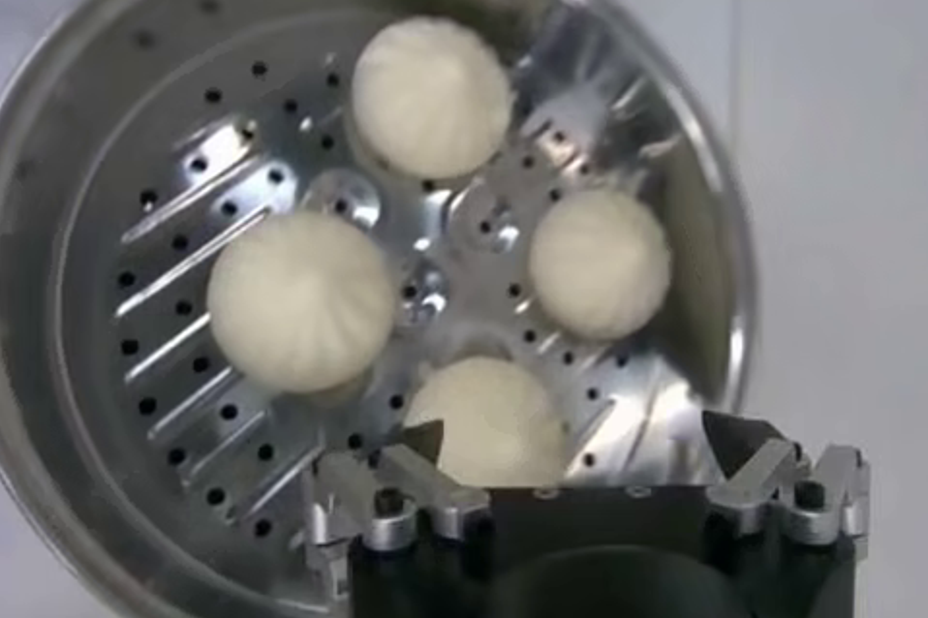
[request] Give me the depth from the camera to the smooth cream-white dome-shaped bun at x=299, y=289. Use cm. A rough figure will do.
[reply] 24 centimeters
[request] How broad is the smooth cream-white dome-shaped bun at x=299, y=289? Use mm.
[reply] 70 millimeters
